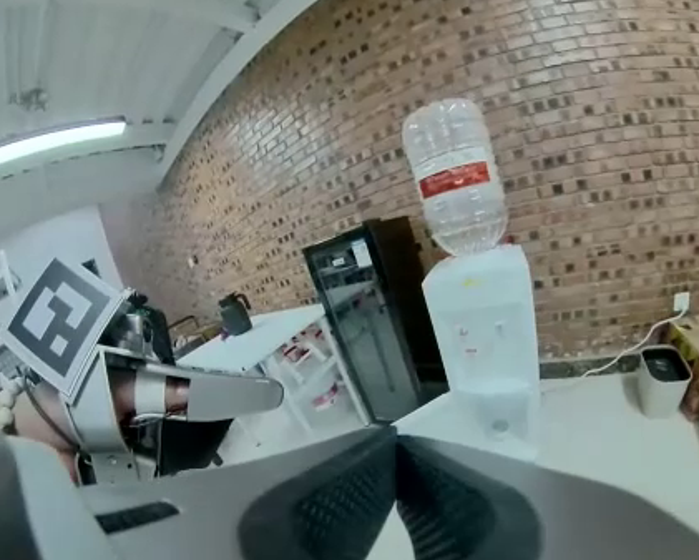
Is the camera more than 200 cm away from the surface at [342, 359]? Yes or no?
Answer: No
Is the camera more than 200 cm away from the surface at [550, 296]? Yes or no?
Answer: No
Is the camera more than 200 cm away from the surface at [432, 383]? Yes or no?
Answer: No
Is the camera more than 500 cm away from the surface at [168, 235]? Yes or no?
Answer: No
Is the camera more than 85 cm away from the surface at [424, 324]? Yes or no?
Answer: Yes
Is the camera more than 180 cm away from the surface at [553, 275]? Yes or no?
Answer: No
